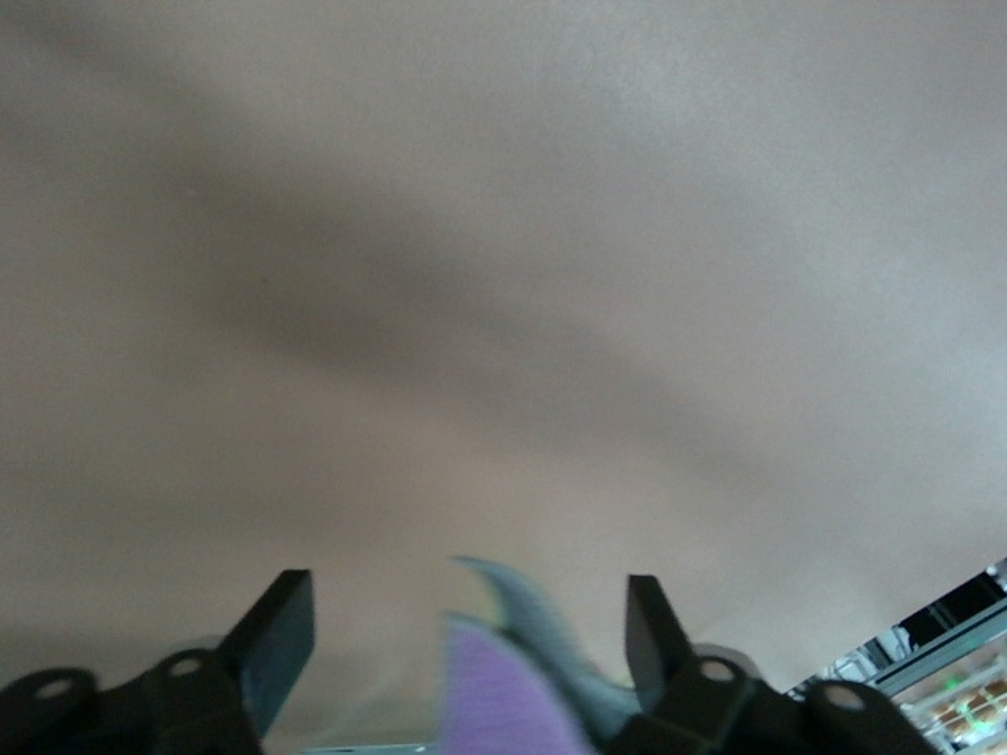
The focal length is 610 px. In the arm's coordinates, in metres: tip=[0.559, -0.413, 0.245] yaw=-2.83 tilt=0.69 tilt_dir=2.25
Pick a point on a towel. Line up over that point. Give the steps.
Towel: at (513, 683)
Where the gripper would land: (362, 218)
Offset right in the image ≈ 0.014 m
Offset up in the image ≈ -0.070 m
Image right, in the arm's axes = (cos(yaw), sin(yaw)) = (cos(-2.83), sin(-2.83)) = (-0.952, -0.307)
Image up, in the arm's axes = (-sin(yaw), cos(yaw)) = (0.307, -0.952)
Move = offset right × image right + offset up × image up = 0.014 × (-0.952, -0.307) + (-0.070) × (0.307, -0.952) = (-0.035, 0.062) m
Goal = tip + move = (0.559, -0.413) + (-0.035, 0.062) = (0.524, -0.351) m
Length of the move = √((-0.035)² + 0.062²) = 0.071 m
Lined up to begin with (within 0.02 m)? 0.071 ≥ 0.02, so no
